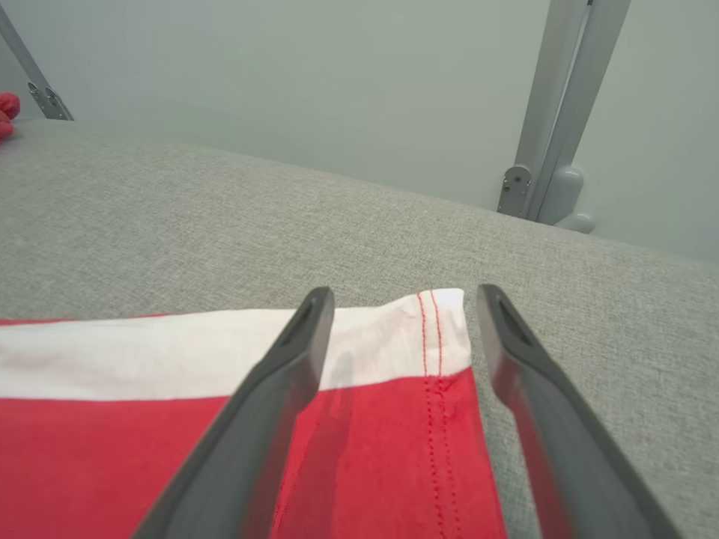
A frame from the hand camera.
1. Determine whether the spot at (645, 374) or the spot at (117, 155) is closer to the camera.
the spot at (645, 374)
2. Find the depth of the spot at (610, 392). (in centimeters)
about 13.2 cm
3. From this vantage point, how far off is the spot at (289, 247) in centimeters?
about 20.3 cm
